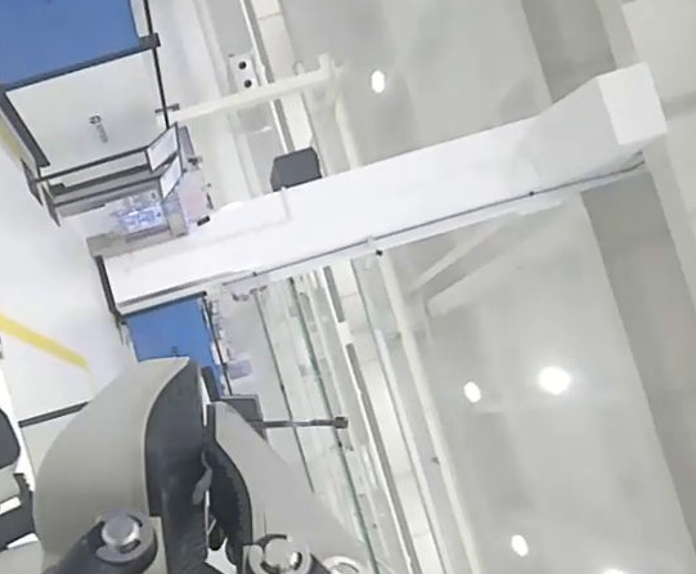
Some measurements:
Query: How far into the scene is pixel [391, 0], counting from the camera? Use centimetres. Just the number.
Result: 485.2
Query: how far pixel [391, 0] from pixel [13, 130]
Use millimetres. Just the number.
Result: 2954
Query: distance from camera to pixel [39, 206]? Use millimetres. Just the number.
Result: 3225
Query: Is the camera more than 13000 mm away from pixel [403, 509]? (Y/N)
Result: N
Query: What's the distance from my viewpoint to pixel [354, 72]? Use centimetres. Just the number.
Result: 536.1
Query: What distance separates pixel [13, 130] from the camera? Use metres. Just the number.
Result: 3.051
